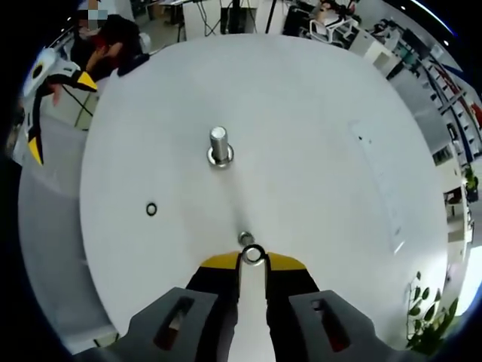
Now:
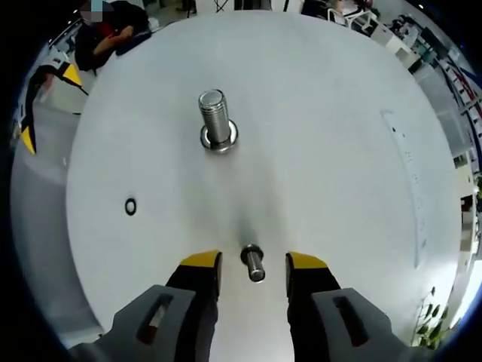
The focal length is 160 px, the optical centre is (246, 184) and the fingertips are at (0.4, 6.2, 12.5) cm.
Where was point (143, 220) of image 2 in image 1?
[163, 223]
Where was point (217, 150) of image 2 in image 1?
[219, 165]
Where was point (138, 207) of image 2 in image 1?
[158, 210]
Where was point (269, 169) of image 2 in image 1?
[257, 178]
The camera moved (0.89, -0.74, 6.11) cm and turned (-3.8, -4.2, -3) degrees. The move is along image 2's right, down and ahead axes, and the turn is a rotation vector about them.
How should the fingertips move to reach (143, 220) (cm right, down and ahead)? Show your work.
Same point in image 1: (163, 223)
Lens distortion: too large to triangulate
Depth: about 14.1 cm
Right of the camera: about -11.0 cm
Down from the camera: about 3.8 cm
From the fingertips = (right, down, depth) - fingertips = (-11.0, 3.8, 14.1) - (0.4, 6.2, 12.5) = (-11.4, -2.4, 1.6) cm
If I closed now, would that point be between the fingertips? no
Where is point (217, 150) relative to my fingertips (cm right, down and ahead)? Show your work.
Same point in image 1: (219, 165)
Lens distortion: small
Without the rotation = (219, 165) rotated by (3.8, 4.2, 3) degrees = (232, 153)
Parallax in x = 232 - 217 = 15 px
Pixels from centre = 232 - 246 = -14 px
Depth = (focal length * move right - pixels from centre * move ahead) / parallax = (160 * 0.89 - (-14) * 6.11) / 15 = (142.4 - (-85.54)) / 15 = 227.94 / 15 = 15.2 cm
Right of the camera: about -2.9 cm
Down from the camera: about -3.3 cm
From the fingertips = (right, down, depth) - fingertips = (-2.9, -3.3, 15.2) - (0.4, 6.2, 12.5) = (-3.3, -9.5, 2.7) cm
If I closed now, would that point be between the fingertips? no
